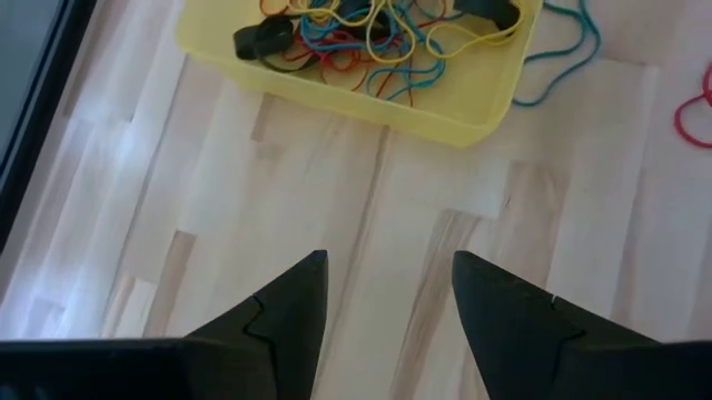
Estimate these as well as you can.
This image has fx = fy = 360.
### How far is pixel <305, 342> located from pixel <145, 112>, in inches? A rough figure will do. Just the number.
14

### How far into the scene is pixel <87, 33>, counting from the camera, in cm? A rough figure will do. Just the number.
38

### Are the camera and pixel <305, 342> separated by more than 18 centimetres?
no

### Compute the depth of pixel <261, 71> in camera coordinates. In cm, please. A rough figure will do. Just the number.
26

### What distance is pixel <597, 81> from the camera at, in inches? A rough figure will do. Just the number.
11

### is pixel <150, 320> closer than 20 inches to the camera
yes

